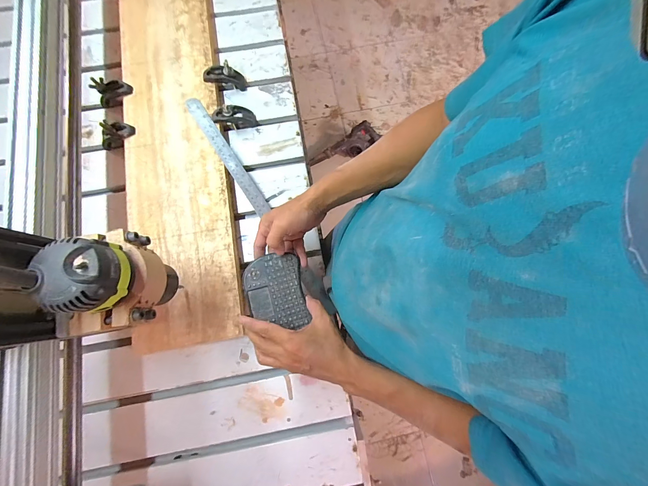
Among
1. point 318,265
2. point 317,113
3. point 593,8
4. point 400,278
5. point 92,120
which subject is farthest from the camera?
point 317,113

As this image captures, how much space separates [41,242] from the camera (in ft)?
1.027

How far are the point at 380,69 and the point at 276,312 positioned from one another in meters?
1.582

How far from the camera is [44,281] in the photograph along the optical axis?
0.873 feet

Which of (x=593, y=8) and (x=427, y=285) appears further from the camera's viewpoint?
(x=427, y=285)

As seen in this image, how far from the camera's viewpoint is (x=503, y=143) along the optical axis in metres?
0.178

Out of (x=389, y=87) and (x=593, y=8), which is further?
(x=389, y=87)

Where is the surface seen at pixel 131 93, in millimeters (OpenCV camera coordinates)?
(-411, -319, 596)

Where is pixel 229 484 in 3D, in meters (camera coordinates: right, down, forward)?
(-0.159, 0.407, 0.471)

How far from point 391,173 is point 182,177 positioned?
40.8 cm

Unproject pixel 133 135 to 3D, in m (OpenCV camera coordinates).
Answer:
(-0.392, -0.222, 0.576)

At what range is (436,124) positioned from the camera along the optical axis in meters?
0.377

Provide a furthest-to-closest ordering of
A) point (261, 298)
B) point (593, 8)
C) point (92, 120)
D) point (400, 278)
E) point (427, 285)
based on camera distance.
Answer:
point (92, 120)
point (261, 298)
point (400, 278)
point (427, 285)
point (593, 8)

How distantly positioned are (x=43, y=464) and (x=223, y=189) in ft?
1.476

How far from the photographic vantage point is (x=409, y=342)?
11.51 inches

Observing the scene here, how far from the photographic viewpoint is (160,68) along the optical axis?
0.603 m

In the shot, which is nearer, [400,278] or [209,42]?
[400,278]

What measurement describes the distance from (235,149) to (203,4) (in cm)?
35.6

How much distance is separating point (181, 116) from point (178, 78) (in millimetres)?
92

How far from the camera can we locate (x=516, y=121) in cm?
17.2

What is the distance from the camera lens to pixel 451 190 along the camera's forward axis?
216mm

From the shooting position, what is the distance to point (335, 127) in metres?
1.487

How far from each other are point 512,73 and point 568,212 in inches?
4.15
